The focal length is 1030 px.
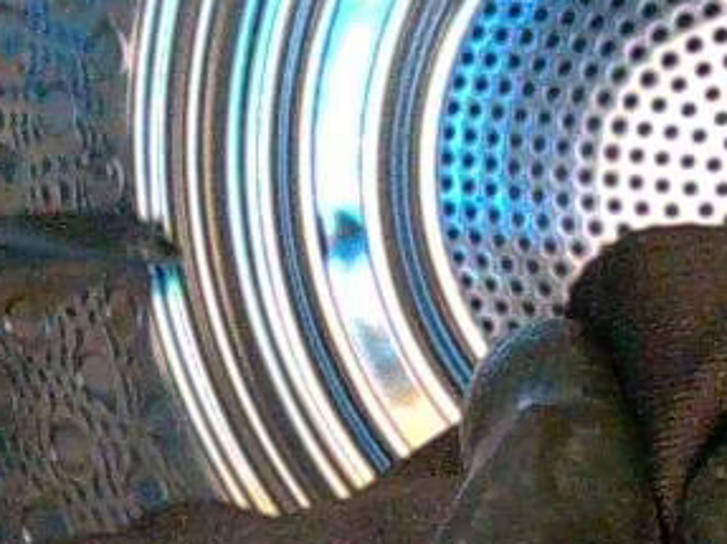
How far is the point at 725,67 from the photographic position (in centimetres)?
49.5

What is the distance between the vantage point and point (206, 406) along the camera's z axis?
0.537 meters

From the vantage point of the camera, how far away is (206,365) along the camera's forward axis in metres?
0.542

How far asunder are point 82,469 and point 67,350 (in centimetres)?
5.8

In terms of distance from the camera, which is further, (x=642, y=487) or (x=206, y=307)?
(x=206, y=307)

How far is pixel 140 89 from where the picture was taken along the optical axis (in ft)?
1.813

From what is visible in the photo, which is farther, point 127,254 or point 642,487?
point 127,254

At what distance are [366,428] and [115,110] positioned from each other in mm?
210

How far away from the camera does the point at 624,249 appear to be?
91 millimetres

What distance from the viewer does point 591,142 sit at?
1.714 ft

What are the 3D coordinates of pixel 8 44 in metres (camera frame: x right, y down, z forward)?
(-0.161, -0.104, 0.497)

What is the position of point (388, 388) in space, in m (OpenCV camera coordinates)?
(0.015, 0.061, 0.547)

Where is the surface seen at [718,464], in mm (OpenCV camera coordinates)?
(24, 13, 67)

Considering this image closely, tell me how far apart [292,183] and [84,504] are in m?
0.197

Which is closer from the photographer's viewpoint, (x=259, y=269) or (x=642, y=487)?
(x=642, y=487)

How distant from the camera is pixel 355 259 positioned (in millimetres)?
555

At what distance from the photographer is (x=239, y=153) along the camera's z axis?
555 millimetres

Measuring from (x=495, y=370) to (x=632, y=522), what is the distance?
25 millimetres

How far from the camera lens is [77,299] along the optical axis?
0.511 m

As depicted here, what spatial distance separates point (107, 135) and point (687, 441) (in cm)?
51.1

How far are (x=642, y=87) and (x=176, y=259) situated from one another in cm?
25.5
